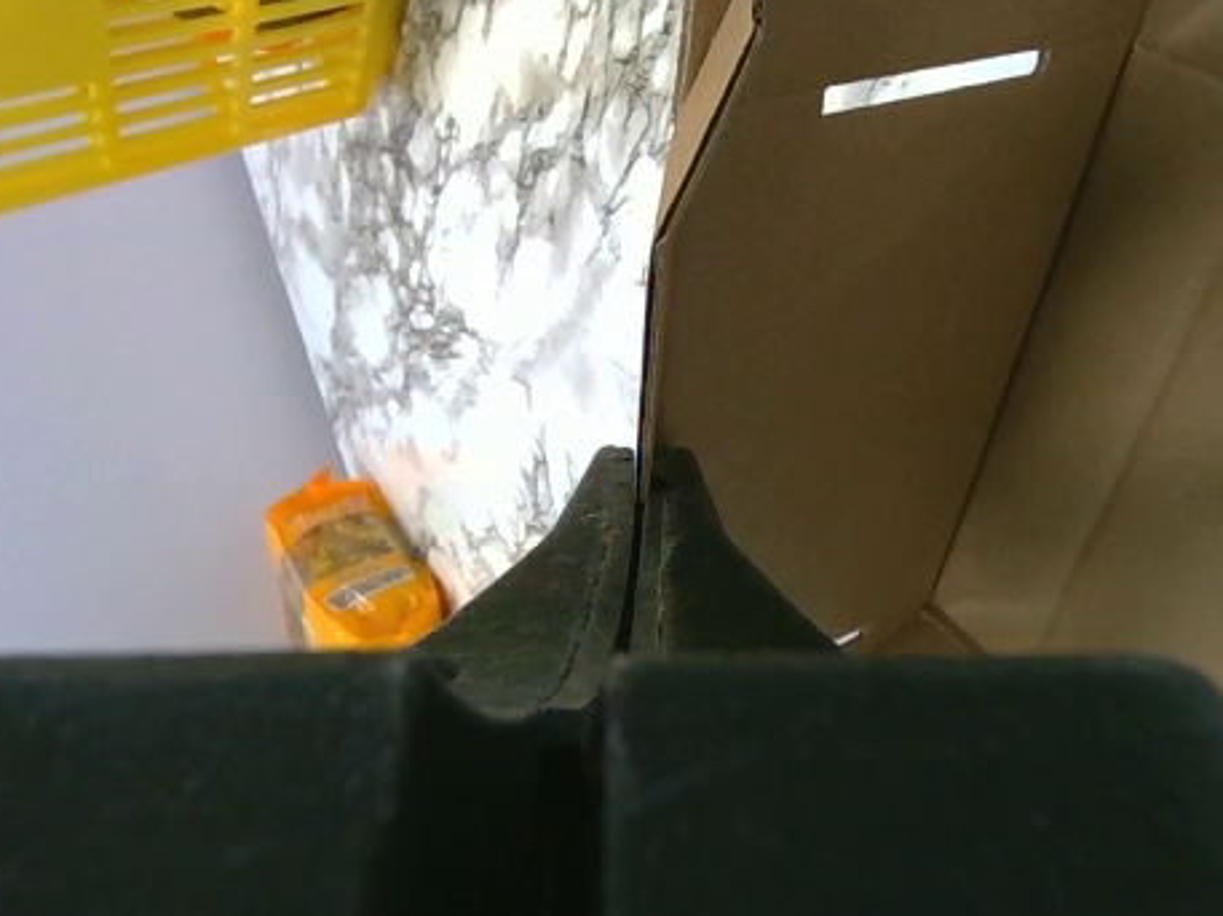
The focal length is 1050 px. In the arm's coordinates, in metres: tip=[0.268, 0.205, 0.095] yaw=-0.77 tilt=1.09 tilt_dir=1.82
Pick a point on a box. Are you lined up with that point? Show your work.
Box: at (1058, 352)
Going straight down, the gripper lands at: (812, 426)
Error right in the image ≈ 0.004 m
Error up in the image ≈ 0.002 m
Image right, in the arm's axes = (cos(yaw), sin(yaw)) = (cos(-0.77), sin(-0.77)) = (0.718, -0.696)
Image up, in the arm's axes = (-sin(yaw), cos(yaw)) = (0.696, 0.718)
Move = error right * image right + error up * image up = 0.004 * (0.718, -0.696) + 0.002 * (0.696, 0.718) = (0.004, -0.001) m
New position = tip + move = (0.268, 0.205) + (0.004, -0.001) = (0.272, 0.204) m
Distance to move = sqrt(0.004^2 + (-0.001)^2) = 0.004 m
Lined up (within 0.02 m)? 0.004 < 0.02, so yes
